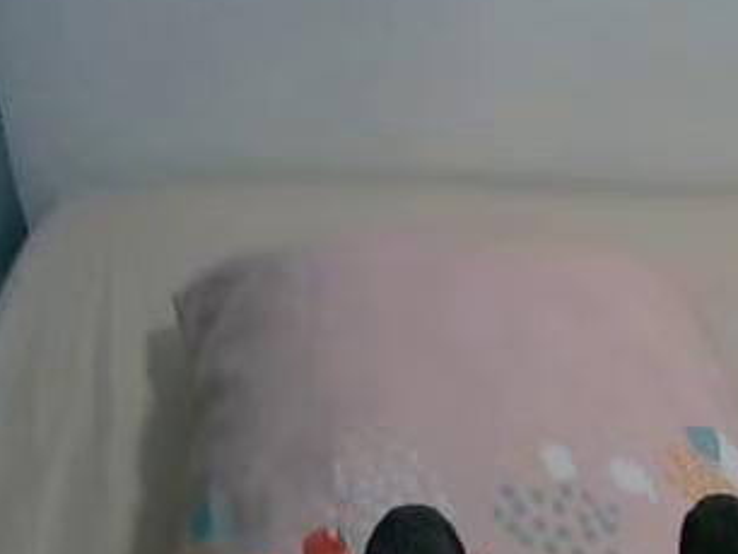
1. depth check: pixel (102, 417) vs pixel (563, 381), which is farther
Pixel (102, 417)
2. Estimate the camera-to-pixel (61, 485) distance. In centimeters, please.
Around 68.0 cm
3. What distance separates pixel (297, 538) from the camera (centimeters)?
Around 45.5 cm
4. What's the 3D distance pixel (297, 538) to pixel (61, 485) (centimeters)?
Around 28.3 cm
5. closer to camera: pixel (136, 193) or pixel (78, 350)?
Pixel (78, 350)
